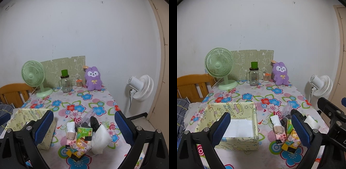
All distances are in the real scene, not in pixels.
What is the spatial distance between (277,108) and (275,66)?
0.41 m

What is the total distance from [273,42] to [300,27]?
35.4 cm

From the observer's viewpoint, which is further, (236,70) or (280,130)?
(236,70)

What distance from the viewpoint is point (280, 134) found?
25.4 cm

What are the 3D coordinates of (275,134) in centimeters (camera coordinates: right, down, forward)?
(5.5, 18.6, 25.4)

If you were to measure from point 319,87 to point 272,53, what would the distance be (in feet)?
2.00

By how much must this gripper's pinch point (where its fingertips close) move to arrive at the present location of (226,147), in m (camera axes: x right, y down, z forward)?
(-0.109, 0.152, 0.049)

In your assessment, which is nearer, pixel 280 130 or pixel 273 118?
pixel 280 130

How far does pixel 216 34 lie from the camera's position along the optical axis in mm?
540

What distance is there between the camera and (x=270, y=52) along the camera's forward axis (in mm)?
694

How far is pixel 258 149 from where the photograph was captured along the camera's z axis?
0.672 feet

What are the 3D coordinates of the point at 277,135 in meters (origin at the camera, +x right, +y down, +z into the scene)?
(0.060, 0.189, 0.249)

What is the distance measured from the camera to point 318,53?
730 millimetres

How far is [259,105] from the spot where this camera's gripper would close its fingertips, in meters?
0.31

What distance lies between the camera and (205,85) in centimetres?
69.2

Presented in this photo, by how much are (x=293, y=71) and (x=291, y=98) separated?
1.354 ft

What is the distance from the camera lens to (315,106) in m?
1.12

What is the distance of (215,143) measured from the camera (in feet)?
0.18

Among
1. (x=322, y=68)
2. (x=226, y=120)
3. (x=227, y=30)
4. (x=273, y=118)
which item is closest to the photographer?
(x=226, y=120)

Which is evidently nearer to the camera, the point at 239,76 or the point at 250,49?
the point at 250,49

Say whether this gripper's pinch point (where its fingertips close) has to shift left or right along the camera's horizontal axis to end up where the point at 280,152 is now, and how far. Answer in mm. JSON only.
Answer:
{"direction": "right", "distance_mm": 67}

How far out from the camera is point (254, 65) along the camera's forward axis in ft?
1.96

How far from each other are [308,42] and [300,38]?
0.10 m

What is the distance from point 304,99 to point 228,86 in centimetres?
57.5

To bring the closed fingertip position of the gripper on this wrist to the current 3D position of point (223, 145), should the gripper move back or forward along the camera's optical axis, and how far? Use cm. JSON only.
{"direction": "forward", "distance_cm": 4.0}

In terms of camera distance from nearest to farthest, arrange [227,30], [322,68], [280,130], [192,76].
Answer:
[280,130]
[227,30]
[192,76]
[322,68]

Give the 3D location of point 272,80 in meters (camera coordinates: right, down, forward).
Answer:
(0.107, -0.037, 0.758)
